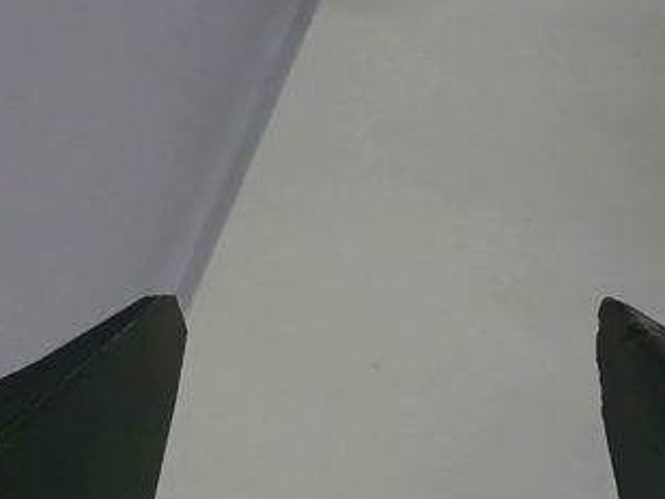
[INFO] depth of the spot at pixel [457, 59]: 19.9 inches
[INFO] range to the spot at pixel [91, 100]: 20.8 inches
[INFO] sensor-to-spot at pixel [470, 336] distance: 17.4 inches
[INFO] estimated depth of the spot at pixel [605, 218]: 16.4 inches
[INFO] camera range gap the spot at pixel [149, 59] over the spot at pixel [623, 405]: 16.7 inches
